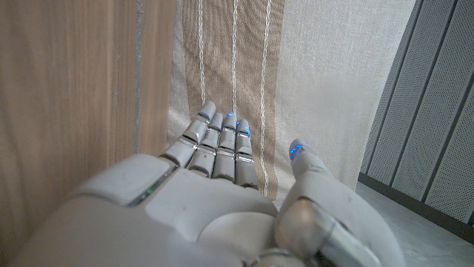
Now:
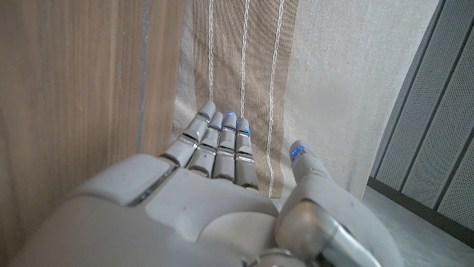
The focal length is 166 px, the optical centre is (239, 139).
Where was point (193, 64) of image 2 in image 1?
[185, 75]
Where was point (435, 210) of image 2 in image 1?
[422, 202]
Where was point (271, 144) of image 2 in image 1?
[264, 148]
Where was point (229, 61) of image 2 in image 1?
[220, 71]
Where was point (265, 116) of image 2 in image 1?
[257, 122]
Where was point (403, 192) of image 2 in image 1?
[393, 187]
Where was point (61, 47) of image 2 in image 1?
[64, 78]
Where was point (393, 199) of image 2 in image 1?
[384, 193]
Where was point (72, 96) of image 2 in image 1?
[73, 120]
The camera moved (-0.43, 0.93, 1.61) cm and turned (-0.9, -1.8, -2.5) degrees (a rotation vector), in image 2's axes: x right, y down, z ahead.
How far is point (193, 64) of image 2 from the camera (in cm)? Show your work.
Same point in image 1: (185, 75)
Lens distortion: small, but non-square pixels can throw off triangulation
Estimated depth ≈ 50.0 cm
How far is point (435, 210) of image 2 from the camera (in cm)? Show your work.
Same point in image 1: (422, 202)
Lens distortion: small, but non-square pixels can throw off triangulation
Estimated depth ≈ 95.7 cm
